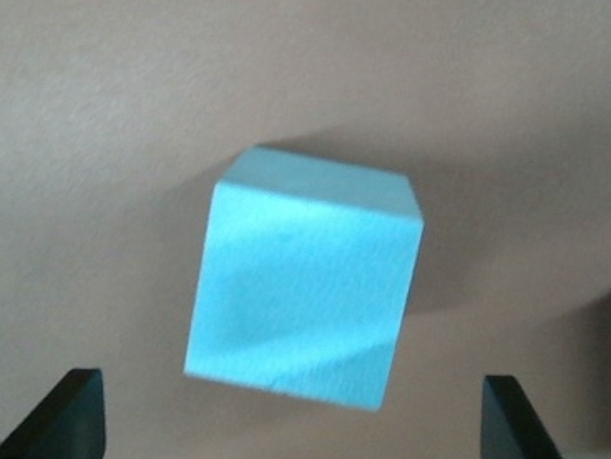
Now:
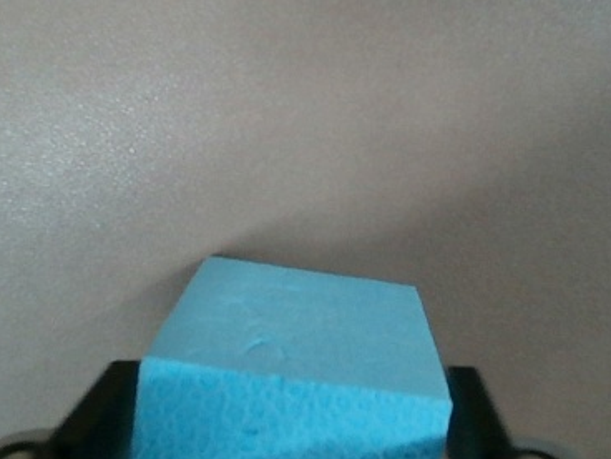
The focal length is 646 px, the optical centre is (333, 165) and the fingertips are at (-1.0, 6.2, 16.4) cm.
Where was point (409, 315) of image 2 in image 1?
[398, 188]
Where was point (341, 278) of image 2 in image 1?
[351, 166]
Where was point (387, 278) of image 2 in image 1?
[388, 169]
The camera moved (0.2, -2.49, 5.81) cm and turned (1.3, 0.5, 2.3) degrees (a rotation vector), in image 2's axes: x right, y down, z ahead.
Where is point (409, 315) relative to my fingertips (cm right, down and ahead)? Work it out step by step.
In image 1: (398, 188)
Lens distortion: small
With the camera's turn undone = (398, 188) rotated by (-1.3, -0.5, -2.3) degrees = (394, 200)
Shift in y = 200 - 315 = -115 px
Pixels from centre = 200 - 165 = 35 px
Depth = (focal length * move down - pixels from centre * move ahead) / shift = (646 * (-2.49) - 35 * 5.81) / (-115) = (-1608.54 - 203.35) / (-115) = -1811.89 / (-115) = 15.8 cm
Right of the camera = (x - centre x) * depth / focal length = (409 - 333) * 15.8 / 646 = 1.9 cm
Down from the camera = (y - centre y) * depth / focal length = (315 - 165) * 15.8 / 646 = 3.7 cm
Offset = (right, down, depth) - fingertips = (1.9, 3.7, 15.8) - (-1.0, 6.2, 16.4) = (2.9, -2.5, -0.6) cm
Would closing now pinch that exact spot? no
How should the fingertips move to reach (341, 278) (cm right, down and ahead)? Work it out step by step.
In image 1: (351, 166)
Lens distortion: small
With the camera's turn undone = (351, 166) rotated by (-1.3, -0.5, -2.3) degrees = (346, 180)
Shift in y = 180 - 278 = -98 px
Pixels from centre = 180 - 165 = 15 px
Depth = (focal length * move down - pixels from centre * move ahead) / shift = (646 * (-2.49) - 15 * 5.81) / (-98) = (-1608.54 - 87.15) / (-98) = -1695.69 / (-98) = 17.3 cm
Right of the camera = (x - centre x) * depth / focal length = (341 - 333) * 17.3 / 646 = 0.2 cm
Down from the camera = (y - centre y) * depth / focal length = (278 - 165) * 17.3 / 646 = 3.0 cm
Offset = (right, down, depth) - fingertips = (0.2, 3.0, 17.3) - (-1.0, 6.2, 16.4) = (1.2, -3.2, 0.9) cm
Would closing now pinch that exact spot? no
